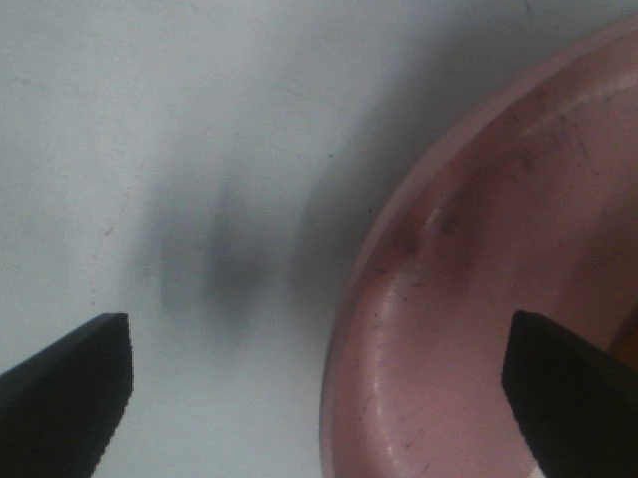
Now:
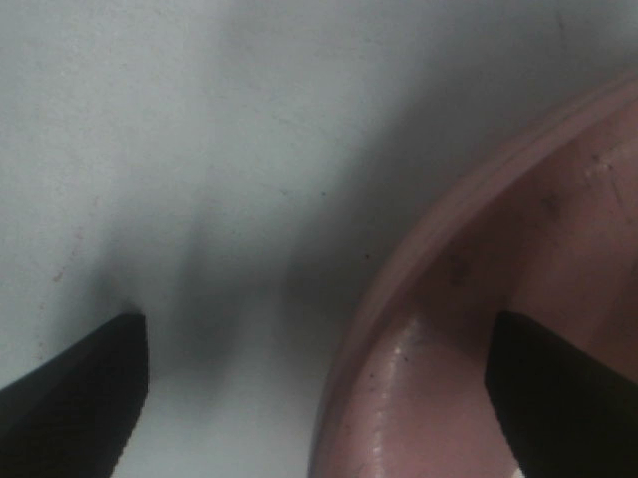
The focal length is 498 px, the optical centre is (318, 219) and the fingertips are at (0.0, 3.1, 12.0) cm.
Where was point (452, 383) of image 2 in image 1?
[444, 319]
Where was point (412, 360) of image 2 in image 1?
[410, 300]
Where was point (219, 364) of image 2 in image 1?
[243, 309]
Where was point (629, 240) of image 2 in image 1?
[597, 190]
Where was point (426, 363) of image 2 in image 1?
[422, 303]
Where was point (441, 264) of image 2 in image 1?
[431, 213]
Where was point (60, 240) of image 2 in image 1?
[111, 198]
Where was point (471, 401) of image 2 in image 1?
[462, 339]
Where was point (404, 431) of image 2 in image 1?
[405, 366]
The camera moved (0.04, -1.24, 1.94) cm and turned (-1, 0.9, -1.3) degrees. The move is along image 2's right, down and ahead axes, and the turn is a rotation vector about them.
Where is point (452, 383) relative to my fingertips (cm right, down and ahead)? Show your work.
Same point in image 1: (444, 319)
Lens distortion: small
Without the rotation = (444, 319) rotated by (1, -0.9, 1.3) degrees = (433, 312)
Disparity in y = 312 - 383 = -71 px
Pixels from centre = 312 - 219 = 93 px
Depth = (focal length * move down - pixels from centre * move ahead) / disparity = (498 * (-1.24) - 93 * 1.94) / (-71) = (-617.52 - 180.42) / (-71) = -797.94 / (-71) = 11.2 cm
Right of the camera = (x - centre x) * depth / focal length = (452 - 318) * 11.2 / 498 = 3.0 cm
Down from the camera = (y - centre y) * depth / focal length = (383 - 219) * 11.2 / 498 = 3.7 cm
Offset = (right, down, depth) - fingertips = (3.0, 3.7, 11.2) - (0.0, 3.1, 12.0) = (3.0, 0.6, -0.8) cm
Is that point where the fingertips would close? maybe
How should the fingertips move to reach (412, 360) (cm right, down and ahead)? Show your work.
Same point in image 1: (410, 300)
Lens distortion: small
Without the rotation = (410, 300) rotated by (1, -0.9, 1.3) degrees = (400, 293)
Disparity in y = 293 - 360 = -67 px
Pixels from centre = 293 - 219 = 74 px
Depth = (focal length * move down - pixels from centre * move ahead) / disparity = (498 * (-1.24) - 74 * 1.94) / (-67) = (-617.52 - 143.56) / (-67) = -761.08 / (-67) = 11.4 cm
Right of the camera = (x - centre x) * depth / focal length = (412 - 318) * 11.4 / 498 = 2.2 cm
Down from the camera = (y - centre y) * depth / focal length = (360 - 219) * 11.4 / 498 = 3.2 cm
Offset = (right, down, depth) - fingertips = (2.2, 3.2, 11.4) - (0.0, 3.1, 12.0) = (2.2, 0.1, -0.6) cm
Is that point where the fingertips would close? maybe
